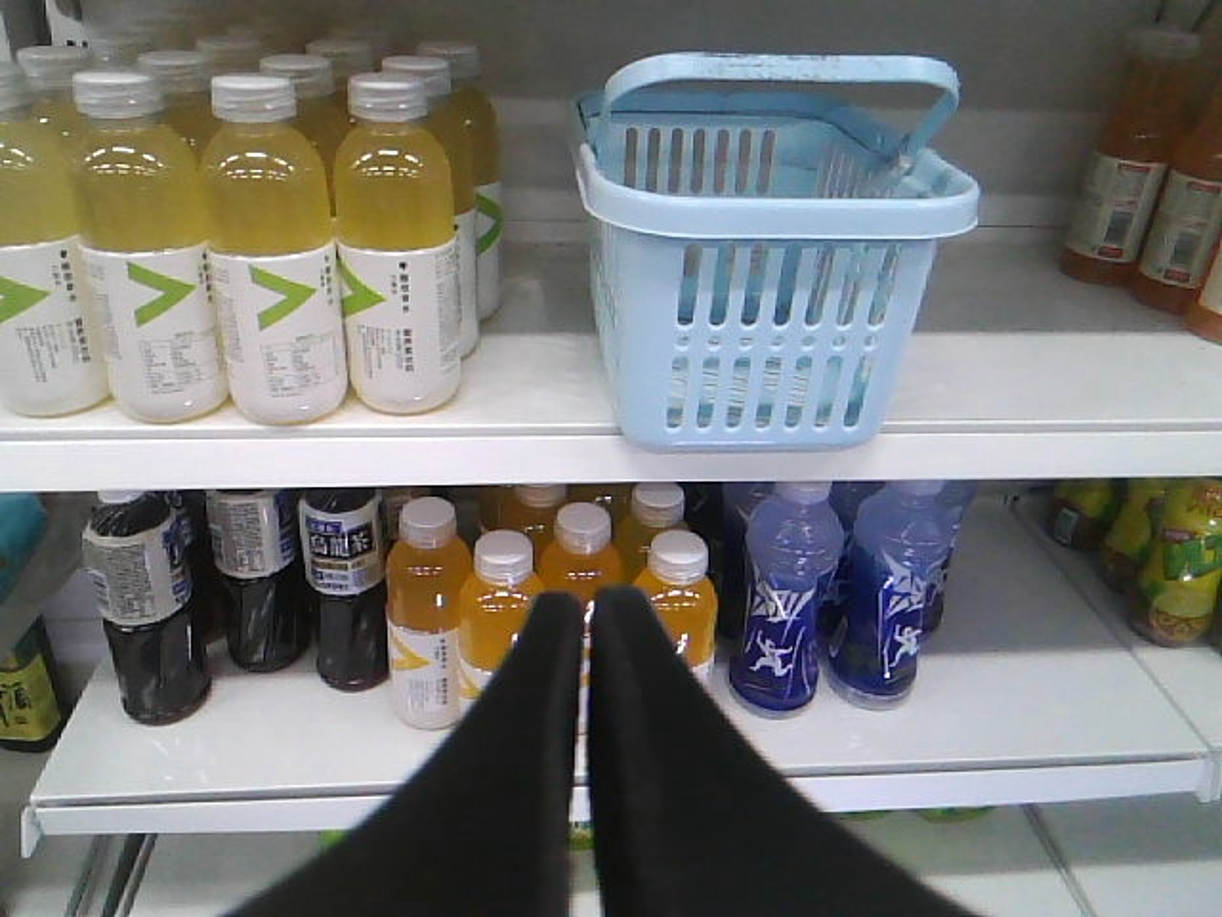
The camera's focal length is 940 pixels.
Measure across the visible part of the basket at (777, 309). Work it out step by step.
Real size ≈ 20.5 cm
Endpoints: (773, 56), (780, 447)
Apparent size = √((780 − 773)² + (447 − 56)²) = 391 px
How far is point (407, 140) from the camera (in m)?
0.492
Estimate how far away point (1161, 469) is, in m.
0.589
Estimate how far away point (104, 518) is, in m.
0.654
